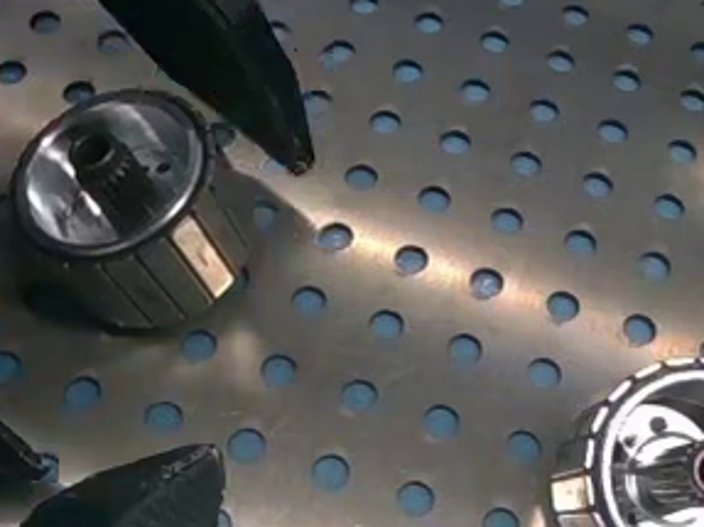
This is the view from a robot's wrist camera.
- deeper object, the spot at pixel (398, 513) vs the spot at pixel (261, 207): the spot at pixel (261, 207)
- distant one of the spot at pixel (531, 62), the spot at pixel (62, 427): the spot at pixel (531, 62)
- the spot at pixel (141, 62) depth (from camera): 8.6 in
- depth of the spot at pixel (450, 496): 6.6 in
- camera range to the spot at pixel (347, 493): 6.6 in
